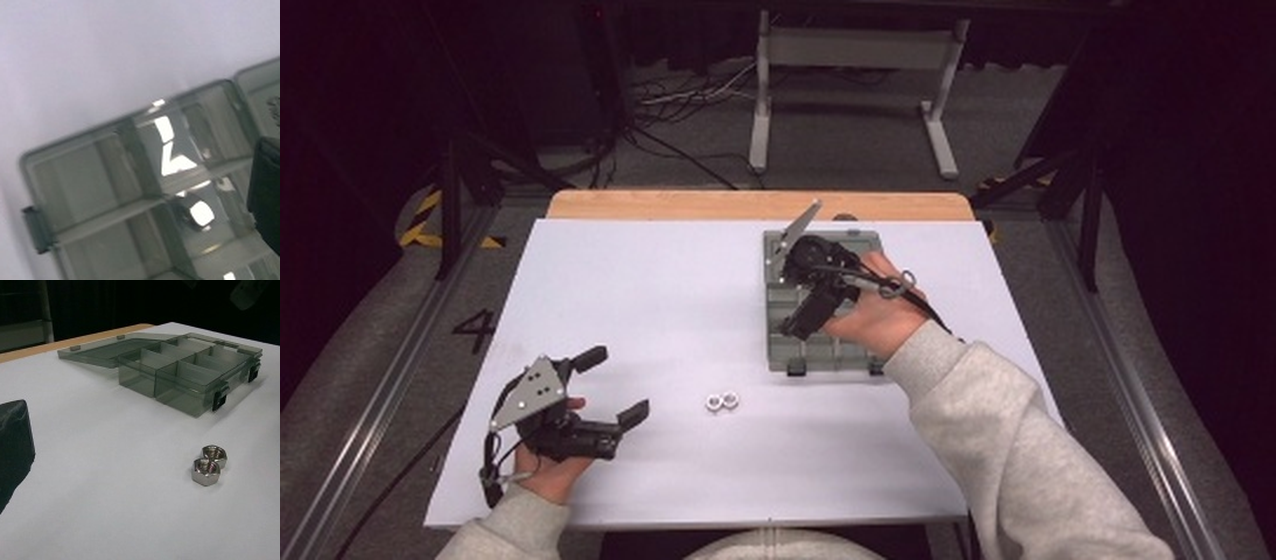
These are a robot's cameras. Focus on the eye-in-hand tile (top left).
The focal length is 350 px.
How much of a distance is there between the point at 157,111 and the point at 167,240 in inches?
3.26

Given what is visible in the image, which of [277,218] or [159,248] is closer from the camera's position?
[277,218]

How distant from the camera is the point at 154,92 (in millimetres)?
237

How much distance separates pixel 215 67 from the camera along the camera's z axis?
0.250 metres

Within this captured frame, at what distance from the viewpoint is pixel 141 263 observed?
0.717 feet

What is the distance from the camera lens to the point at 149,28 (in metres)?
0.242

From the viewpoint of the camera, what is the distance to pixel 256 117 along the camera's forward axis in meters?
0.232

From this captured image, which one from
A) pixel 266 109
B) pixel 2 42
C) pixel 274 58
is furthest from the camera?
pixel 274 58

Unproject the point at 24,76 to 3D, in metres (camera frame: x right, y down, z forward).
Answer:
(-0.074, -0.041, 0.216)

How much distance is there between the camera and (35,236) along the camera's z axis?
0.174 meters

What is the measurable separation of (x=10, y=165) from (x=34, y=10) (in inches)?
4.12

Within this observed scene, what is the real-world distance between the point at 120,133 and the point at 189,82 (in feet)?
0.199

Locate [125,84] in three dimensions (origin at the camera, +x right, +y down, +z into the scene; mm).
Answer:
(-10, -37, 232)

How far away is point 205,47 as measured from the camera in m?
0.250

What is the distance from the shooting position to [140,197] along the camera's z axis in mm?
224

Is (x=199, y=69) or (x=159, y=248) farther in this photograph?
(x=199, y=69)

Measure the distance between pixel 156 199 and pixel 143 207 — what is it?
1.1 cm

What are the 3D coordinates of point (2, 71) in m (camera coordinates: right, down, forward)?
(-0.088, -0.044, 0.213)

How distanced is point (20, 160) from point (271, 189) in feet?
0.513

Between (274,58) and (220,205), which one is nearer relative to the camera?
(220,205)

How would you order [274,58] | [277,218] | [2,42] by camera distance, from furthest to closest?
[274,58] > [2,42] > [277,218]

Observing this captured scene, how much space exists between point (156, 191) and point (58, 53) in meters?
0.110

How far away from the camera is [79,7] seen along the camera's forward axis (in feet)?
0.760
